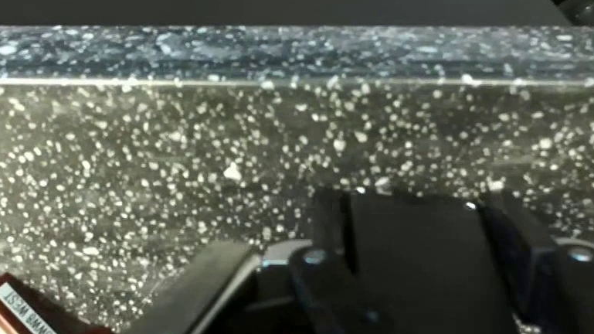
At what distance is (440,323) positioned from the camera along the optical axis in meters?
0.12

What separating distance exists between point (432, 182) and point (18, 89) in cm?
11.7

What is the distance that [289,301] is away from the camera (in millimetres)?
119

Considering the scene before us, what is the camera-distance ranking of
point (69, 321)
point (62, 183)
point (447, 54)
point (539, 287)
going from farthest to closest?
1. point (69, 321)
2. point (62, 183)
3. point (447, 54)
4. point (539, 287)

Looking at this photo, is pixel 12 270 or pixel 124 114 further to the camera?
pixel 12 270

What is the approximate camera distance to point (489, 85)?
14.4 centimetres

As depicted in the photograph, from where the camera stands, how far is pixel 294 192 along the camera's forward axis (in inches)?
6.64

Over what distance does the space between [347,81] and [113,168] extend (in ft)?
0.24

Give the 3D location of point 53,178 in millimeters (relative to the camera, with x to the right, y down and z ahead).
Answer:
(-73, 4, 174)

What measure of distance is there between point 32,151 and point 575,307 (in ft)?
0.48

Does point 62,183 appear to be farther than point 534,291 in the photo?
Yes

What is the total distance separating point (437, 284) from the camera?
0.439 feet

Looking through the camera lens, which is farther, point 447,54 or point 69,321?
point 69,321

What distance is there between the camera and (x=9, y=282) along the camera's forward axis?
0.20 meters

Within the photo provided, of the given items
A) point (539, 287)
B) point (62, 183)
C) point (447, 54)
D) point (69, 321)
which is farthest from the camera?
point (69, 321)

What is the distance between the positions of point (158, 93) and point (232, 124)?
0.070 ft

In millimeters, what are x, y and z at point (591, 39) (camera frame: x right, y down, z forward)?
(82, -36, 155)

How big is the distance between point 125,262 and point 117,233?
0.043ft

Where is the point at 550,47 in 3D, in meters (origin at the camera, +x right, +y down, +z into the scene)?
(0.069, -0.033, 0.152)

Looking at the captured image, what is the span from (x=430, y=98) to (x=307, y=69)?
33mm

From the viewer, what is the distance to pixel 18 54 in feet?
0.54

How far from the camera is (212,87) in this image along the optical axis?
152 mm

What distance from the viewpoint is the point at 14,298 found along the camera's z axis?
0.20 metres
